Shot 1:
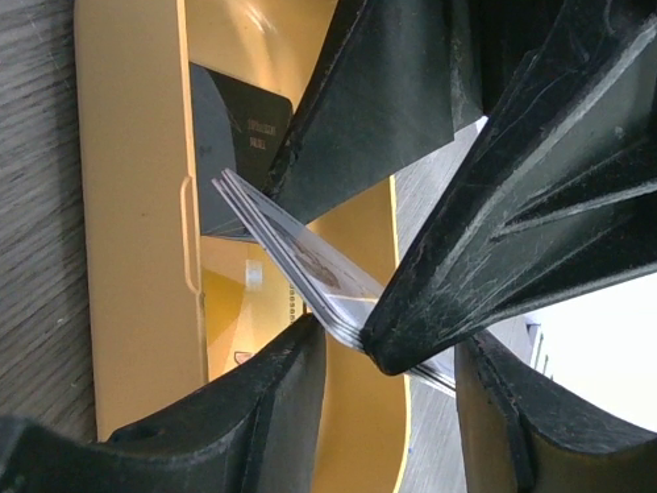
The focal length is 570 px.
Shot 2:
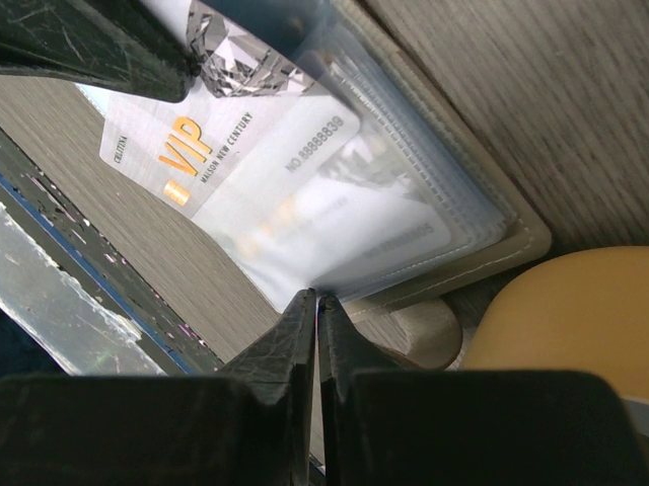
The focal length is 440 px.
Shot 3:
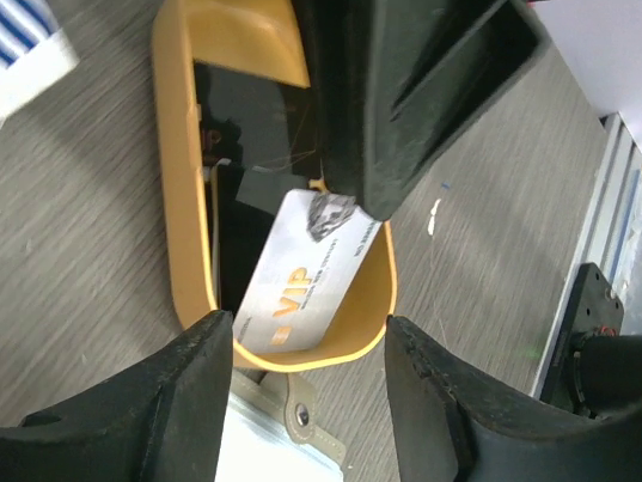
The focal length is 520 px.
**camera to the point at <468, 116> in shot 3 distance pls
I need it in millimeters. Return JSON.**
{"answer_mm": 178}

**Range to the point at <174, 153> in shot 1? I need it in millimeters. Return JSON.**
{"answer_mm": 129}

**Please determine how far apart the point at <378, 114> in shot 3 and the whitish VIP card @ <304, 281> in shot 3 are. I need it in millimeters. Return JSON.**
{"answer_mm": 89}

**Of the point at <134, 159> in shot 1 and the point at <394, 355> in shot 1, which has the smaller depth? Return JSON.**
{"answer": "point at <394, 355> in shot 1"}

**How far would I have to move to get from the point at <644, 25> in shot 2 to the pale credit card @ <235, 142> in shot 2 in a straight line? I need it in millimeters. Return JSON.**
{"answer_mm": 91}

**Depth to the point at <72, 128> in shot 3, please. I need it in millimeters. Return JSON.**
{"answer_mm": 214}

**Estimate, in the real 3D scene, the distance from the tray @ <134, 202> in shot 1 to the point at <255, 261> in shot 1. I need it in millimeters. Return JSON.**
{"answer_mm": 64}

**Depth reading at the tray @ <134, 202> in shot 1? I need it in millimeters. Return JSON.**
{"answer_mm": 135}

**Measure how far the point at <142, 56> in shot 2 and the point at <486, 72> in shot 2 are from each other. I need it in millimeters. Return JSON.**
{"answer_mm": 70}

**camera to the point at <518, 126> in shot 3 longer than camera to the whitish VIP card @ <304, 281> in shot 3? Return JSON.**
{"answer": true}

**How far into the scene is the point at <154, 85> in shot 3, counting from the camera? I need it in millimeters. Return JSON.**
{"answer_mm": 228}

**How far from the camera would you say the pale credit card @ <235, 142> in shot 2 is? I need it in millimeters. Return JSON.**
{"answer_mm": 120}

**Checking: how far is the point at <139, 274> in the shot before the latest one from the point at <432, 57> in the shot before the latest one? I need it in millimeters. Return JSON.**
{"answer_mm": 230}

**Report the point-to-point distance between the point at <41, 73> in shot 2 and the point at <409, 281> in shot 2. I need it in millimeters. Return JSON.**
{"answer_mm": 105}

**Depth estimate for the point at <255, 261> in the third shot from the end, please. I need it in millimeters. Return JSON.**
{"answer_mm": 194}

